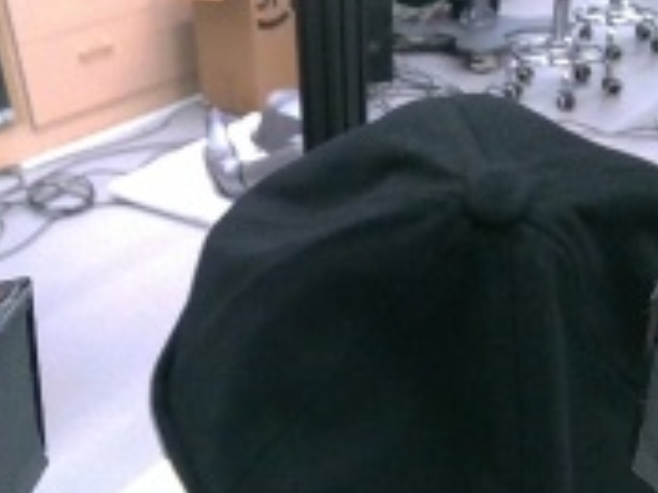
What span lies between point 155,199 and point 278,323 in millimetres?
2180

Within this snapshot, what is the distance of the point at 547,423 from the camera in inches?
7.95

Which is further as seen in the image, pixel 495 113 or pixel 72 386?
pixel 72 386

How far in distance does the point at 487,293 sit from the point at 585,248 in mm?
28

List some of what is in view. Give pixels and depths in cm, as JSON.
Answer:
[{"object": "cap", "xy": [439, 405], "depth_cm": 20.7}]

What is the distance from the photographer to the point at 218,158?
2.37 metres

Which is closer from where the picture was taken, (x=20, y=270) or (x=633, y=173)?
(x=633, y=173)

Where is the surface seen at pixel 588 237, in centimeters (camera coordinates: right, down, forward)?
(6.4, -0.2, 20.9)

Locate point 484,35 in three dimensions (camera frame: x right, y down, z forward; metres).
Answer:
(0.682, -0.941, 3.761)

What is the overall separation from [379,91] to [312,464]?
3.15m

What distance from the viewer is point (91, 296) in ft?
6.21

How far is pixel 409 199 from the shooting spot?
0.697ft

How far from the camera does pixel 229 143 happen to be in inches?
95.50

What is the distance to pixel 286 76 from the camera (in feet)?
9.46

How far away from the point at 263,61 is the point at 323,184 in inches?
103.14

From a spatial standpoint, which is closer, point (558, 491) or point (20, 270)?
point (558, 491)

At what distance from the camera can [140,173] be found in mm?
2516

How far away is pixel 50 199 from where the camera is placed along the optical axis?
7.926 ft
